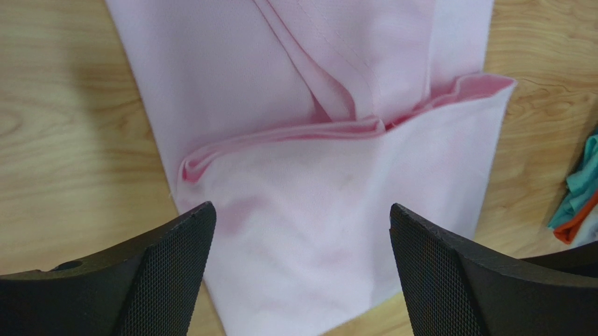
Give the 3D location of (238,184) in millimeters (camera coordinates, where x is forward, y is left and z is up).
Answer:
(187, 39, -8)

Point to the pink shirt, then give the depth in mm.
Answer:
(316, 210), 218 mm

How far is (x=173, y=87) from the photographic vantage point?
0.495 ft

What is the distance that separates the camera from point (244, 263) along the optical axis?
0.689ft

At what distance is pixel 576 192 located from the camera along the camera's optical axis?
395 millimetres

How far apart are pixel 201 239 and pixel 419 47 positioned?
18.8cm

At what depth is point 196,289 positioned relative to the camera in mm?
123

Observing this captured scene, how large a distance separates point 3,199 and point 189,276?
10.0cm

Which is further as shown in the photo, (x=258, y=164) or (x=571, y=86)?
(x=571, y=86)

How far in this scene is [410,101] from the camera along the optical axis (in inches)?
8.85

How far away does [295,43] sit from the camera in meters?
0.170

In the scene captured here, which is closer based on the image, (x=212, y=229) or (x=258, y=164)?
(x=212, y=229)

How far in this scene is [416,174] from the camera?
25.3 centimetres

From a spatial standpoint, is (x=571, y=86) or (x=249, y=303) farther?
(x=571, y=86)

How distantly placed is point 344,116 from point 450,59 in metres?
0.098

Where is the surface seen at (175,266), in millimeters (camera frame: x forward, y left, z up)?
(103, 43, -32)

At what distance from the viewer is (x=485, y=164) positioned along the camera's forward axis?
0.281m

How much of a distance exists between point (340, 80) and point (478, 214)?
21.8 cm
